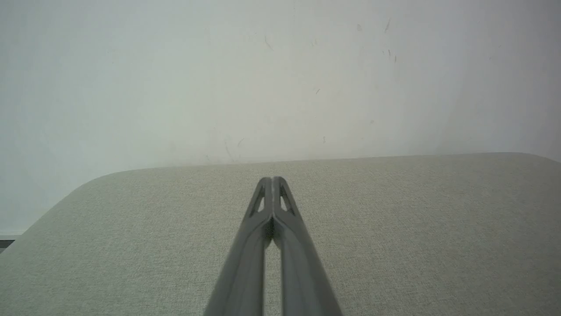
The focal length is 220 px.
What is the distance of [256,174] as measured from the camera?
1.336ft

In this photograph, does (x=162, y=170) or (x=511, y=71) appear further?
(x=511, y=71)

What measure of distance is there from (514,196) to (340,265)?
0.329m

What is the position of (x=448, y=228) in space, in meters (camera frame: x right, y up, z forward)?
(0.212, -0.094, 0.264)

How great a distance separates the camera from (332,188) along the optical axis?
351 mm

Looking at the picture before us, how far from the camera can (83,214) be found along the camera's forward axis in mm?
325

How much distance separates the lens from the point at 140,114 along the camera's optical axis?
0.538 metres

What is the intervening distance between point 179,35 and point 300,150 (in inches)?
15.71

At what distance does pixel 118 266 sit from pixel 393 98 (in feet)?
2.065

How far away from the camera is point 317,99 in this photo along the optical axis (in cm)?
54.6

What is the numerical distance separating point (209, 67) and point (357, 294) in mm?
499

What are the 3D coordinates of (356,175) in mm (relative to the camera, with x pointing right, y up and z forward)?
(140, -41, 391)

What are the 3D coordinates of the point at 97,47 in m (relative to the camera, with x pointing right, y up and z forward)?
(-0.398, 0.233, 0.461)

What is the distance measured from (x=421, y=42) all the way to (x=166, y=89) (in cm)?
60.9

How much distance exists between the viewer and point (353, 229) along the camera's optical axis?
0.871 ft

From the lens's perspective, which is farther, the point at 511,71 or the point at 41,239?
the point at 511,71

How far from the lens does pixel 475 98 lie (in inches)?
22.29

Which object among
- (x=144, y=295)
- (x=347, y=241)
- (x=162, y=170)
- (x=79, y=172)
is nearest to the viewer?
(x=144, y=295)

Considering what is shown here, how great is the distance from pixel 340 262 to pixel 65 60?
0.678 meters

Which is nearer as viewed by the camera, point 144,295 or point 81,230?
point 144,295

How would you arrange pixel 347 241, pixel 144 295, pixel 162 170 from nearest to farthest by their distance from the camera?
pixel 144 295
pixel 347 241
pixel 162 170

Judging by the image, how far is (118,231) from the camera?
283 millimetres

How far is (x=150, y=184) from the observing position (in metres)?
0.393
